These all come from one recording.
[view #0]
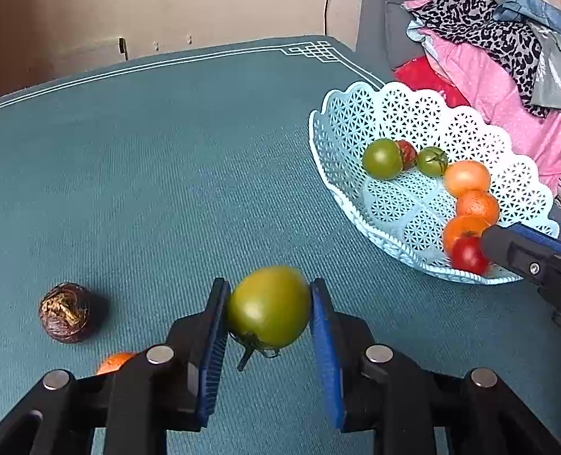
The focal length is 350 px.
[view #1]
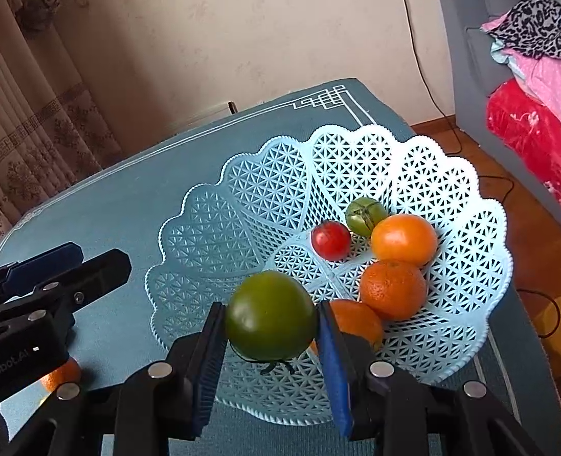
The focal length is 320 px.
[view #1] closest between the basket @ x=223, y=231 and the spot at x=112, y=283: The spot at x=112, y=283.
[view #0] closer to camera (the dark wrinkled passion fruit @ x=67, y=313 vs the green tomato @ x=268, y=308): The green tomato.
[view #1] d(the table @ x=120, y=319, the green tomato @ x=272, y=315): 21 cm.
